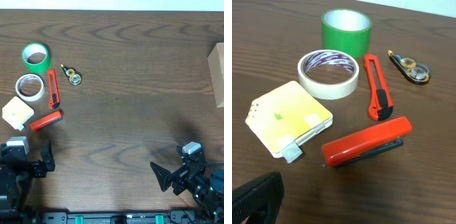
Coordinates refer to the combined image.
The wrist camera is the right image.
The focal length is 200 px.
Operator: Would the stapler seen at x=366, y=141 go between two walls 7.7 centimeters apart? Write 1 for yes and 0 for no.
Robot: 1
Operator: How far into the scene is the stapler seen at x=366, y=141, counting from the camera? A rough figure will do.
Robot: 9 inches
